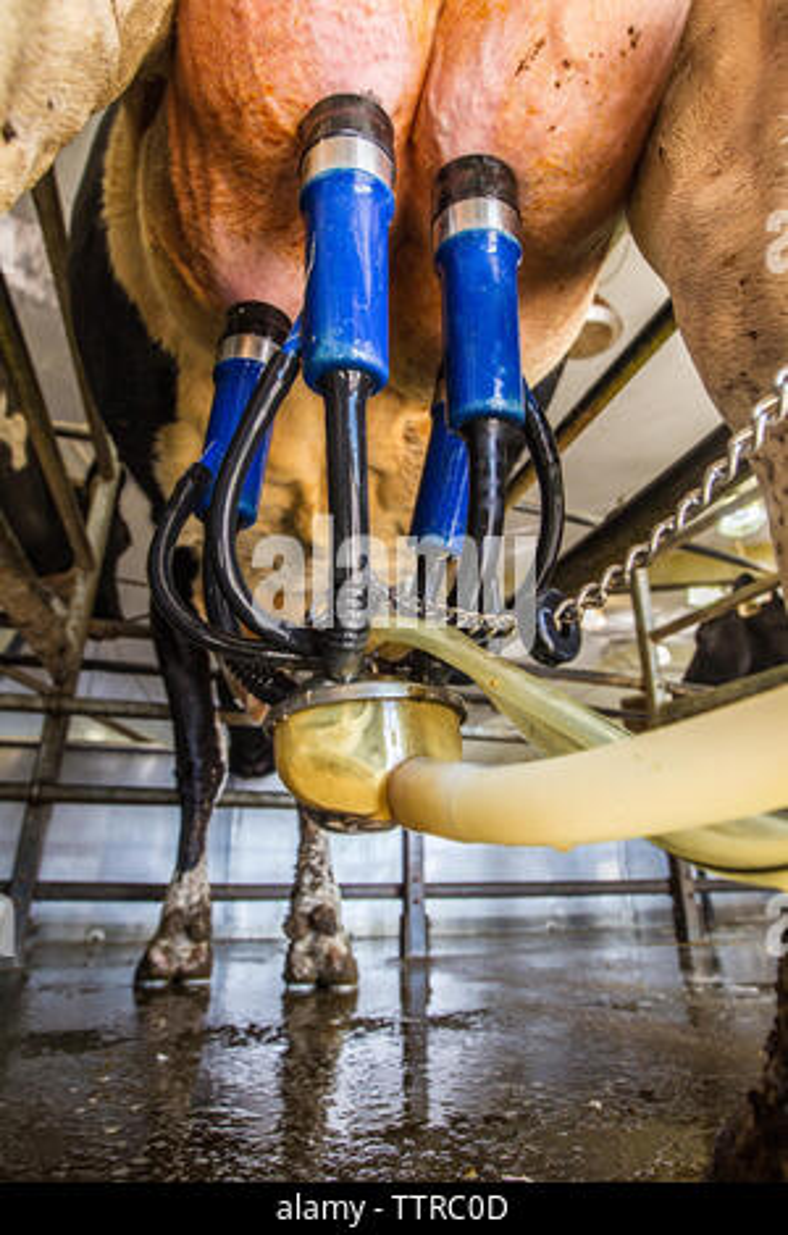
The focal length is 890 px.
Is the milking machine less than 13 inches from the camera?
no

Give the depth of the surface at x=219, y=45 relative to the camera. (Unit: inches) Roughly is fine.
approx. 18 inches

Estimate depth: the surface at x=503, y=366. (Unit: inches) Roughly is fine.
approx. 18 inches

